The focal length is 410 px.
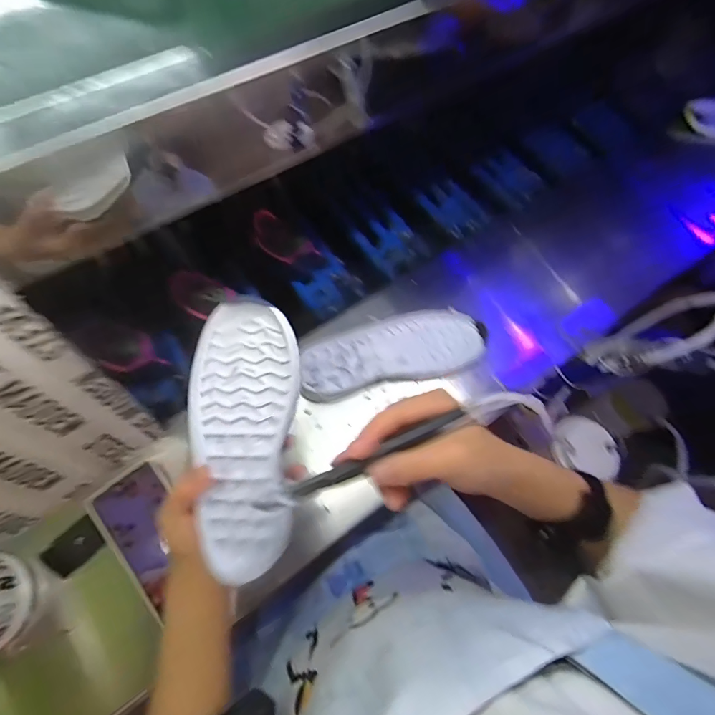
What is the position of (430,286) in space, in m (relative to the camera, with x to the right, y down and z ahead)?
(0.117, -0.115, 0.660)

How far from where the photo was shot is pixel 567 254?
1431mm

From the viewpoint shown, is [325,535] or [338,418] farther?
[325,535]

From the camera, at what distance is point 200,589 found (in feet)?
1.135

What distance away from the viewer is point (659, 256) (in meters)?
1.228

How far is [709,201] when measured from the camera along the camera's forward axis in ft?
3.111

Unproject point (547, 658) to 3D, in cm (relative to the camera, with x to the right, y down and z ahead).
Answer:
(11.0, 17.4, 23.8)

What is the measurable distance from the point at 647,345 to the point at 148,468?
627mm

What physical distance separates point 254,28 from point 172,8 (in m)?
0.071

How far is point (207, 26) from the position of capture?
1.004ft

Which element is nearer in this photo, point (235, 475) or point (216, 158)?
point (235, 475)

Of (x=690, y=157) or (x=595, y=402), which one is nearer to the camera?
(x=595, y=402)

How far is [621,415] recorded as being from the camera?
0.602 m

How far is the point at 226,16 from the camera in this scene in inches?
12.38

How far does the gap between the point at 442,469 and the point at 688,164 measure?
41.65 inches

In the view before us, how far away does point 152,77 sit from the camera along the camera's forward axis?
26.6 cm

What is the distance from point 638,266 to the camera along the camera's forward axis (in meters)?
1.308

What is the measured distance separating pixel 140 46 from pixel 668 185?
46.11 inches

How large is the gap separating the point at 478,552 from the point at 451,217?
0.552m

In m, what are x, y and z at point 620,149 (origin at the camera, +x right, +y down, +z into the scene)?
(0.645, -0.511, 1.009)

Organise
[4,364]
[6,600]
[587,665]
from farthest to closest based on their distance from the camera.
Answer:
[6,600] > [4,364] > [587,665]

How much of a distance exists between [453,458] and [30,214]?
0.467 metres

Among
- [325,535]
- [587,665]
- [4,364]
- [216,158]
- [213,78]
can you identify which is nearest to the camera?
[587,665]
